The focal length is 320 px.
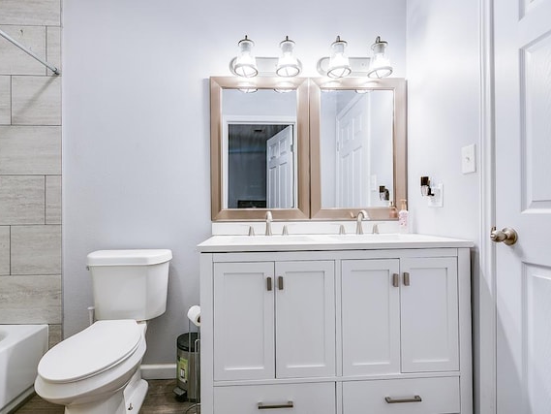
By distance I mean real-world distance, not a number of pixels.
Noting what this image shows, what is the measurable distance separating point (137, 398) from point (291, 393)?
85 cm

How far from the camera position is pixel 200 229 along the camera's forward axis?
75.4 inches

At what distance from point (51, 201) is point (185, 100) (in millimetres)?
968

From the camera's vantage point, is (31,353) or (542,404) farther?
(31,353)

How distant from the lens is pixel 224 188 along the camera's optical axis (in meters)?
1.92

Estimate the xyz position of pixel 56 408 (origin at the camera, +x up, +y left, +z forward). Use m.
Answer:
(-1.03, 1.12, 1.62)

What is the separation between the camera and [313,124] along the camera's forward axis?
6.36 feet

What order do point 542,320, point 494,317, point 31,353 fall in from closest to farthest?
point 542,320
point 494,317
point 31,353

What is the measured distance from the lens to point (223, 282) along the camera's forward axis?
4.29ft

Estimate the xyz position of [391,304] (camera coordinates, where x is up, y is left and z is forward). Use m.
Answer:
(-0.41, -0.49, 1.37)

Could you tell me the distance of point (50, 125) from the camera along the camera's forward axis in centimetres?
182

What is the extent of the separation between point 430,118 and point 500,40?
0.51m

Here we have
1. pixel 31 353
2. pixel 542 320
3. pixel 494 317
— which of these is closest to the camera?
pixel 542 320

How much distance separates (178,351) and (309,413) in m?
0.78

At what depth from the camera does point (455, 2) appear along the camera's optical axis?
60.1 inches

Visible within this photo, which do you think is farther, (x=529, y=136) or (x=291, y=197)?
(x=291, y=197)

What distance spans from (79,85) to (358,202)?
1.78 meters

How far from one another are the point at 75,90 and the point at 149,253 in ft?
3.47

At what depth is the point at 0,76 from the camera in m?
1.79

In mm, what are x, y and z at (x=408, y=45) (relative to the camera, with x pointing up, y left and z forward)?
(988, -808, 1999)

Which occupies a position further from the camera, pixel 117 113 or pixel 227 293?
pixel 117 113

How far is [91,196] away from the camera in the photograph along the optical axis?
185 centimetres

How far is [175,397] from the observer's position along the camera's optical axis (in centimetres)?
170
